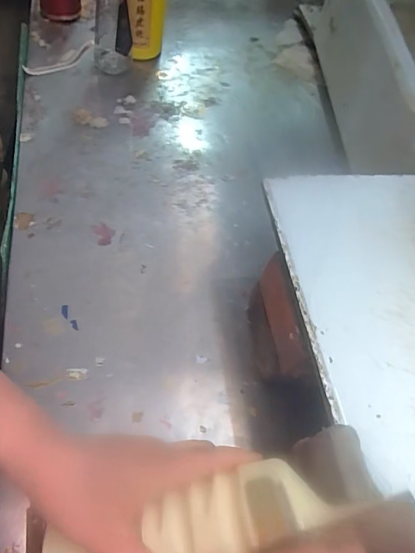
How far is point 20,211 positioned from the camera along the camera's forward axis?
52.7 cm

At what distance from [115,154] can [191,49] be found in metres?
0.328

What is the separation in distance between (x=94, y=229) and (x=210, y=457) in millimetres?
362

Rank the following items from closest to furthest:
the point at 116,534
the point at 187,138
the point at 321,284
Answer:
the point at 116,534, the point at 321,284, the point at 187,138

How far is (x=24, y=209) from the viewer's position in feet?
1.732

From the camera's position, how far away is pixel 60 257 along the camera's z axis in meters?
0.498

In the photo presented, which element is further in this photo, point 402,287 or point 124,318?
point 124,318

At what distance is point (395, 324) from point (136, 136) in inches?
18.48

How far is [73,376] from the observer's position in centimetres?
41.7

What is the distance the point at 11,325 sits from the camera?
433 mm

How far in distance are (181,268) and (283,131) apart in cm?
32.1

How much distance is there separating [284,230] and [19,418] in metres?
0.301

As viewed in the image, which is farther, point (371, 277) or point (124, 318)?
point (124, 318)

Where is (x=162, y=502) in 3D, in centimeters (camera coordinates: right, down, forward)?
(-3.0, 14.5, 24.3)

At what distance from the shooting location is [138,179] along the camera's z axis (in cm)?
60.7

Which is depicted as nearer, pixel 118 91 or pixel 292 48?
pixel 118 91

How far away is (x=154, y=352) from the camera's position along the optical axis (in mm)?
456

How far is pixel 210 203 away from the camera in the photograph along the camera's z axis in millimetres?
607

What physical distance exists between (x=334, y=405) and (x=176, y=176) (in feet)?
1.353

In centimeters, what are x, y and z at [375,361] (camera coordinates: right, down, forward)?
(13.2, 7.3, 35.5)

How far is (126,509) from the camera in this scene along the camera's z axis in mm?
228

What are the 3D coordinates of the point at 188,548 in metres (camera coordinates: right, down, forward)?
(-0.013, 0.163, 0.228)

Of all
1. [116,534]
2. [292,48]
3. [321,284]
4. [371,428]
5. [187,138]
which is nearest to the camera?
[116,534]
